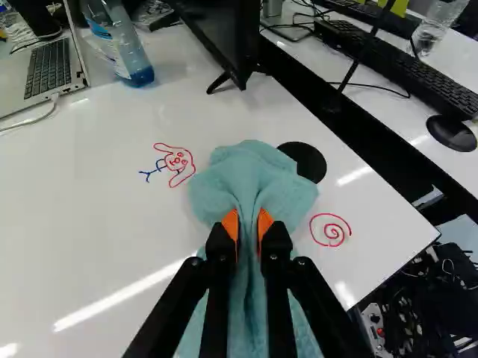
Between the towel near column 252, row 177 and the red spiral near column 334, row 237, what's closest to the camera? The towel
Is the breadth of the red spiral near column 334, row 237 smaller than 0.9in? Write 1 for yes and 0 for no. 0
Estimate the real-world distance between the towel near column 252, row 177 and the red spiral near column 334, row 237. About 13.4cm
